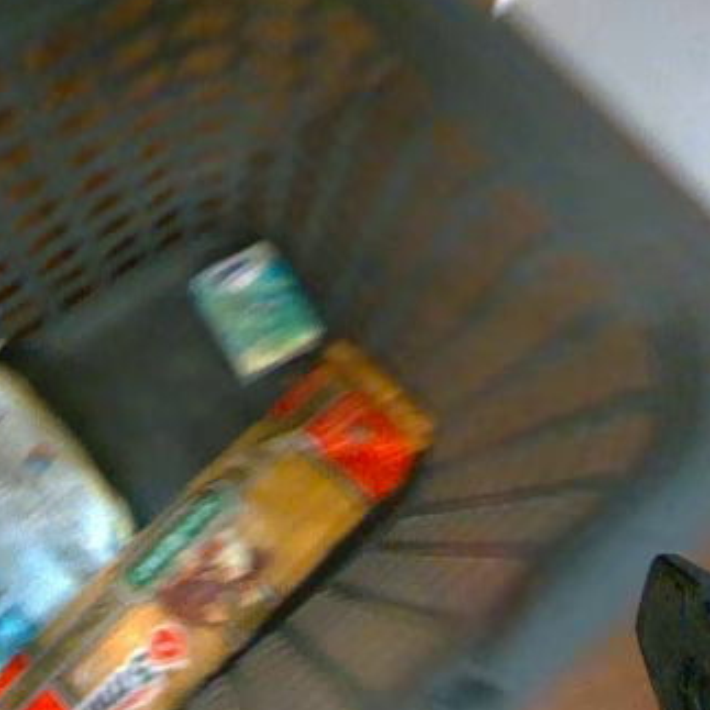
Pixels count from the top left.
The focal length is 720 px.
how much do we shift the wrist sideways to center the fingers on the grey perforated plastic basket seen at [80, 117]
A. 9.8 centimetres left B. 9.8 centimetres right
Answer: A.
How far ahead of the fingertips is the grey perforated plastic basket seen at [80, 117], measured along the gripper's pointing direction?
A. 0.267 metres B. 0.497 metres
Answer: A.
